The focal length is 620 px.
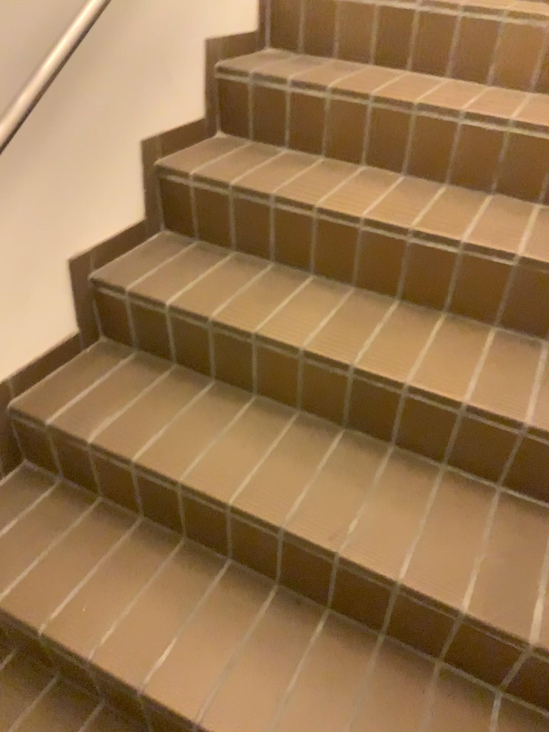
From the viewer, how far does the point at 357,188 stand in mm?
1458

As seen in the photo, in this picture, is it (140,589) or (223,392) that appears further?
(223,392)

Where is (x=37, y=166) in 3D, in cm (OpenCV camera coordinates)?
(-44, -36, 116)

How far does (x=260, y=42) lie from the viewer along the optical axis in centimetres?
175

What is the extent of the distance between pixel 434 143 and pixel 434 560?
94 centimetres

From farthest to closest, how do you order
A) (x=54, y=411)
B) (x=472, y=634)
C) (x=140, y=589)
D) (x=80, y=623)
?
(x=54, y=411), (x=140, y=589), (x=80, y=623), (x=472, y=634)

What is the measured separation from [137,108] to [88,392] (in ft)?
2.09

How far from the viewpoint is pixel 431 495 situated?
1157 mm

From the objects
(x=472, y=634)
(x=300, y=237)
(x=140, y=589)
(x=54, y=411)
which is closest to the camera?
(x=472, y=634)

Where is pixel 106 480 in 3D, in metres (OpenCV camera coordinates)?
(-0.35, 0.25, 1.27)

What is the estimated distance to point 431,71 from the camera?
1.63m

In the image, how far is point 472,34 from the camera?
1.53 m

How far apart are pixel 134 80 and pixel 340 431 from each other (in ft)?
2.87

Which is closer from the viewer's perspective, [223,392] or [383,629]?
[383,629]

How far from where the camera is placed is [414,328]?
129 centimetres

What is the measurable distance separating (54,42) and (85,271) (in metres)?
0.47

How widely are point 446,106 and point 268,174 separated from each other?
1.45ft

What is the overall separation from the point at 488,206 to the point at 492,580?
810 mm

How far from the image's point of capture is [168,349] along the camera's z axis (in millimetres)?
1415

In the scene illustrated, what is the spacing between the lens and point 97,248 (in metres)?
1.40

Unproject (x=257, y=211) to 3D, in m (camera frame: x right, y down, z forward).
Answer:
(-0.04, -0.34, 1.43)

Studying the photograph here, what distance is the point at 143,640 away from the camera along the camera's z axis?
106cm
